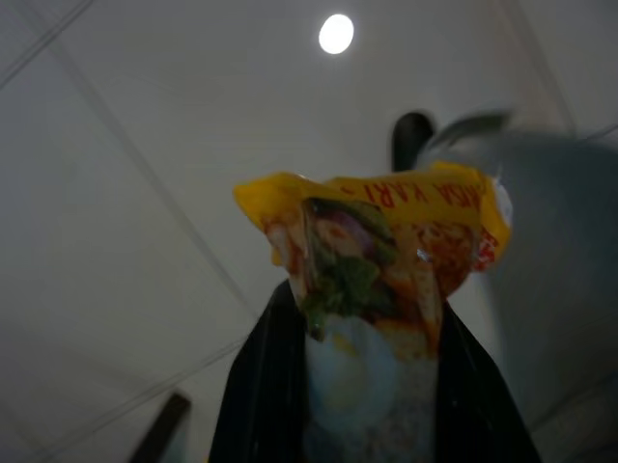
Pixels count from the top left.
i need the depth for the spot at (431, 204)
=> 80 millimetres
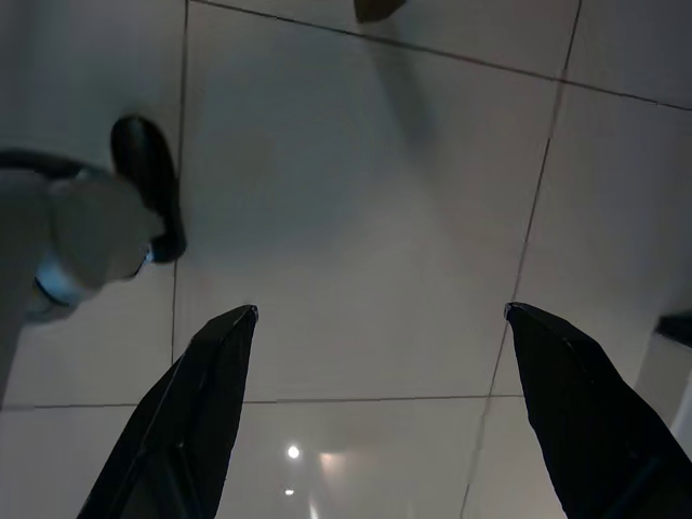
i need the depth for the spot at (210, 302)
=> 647 millimetres
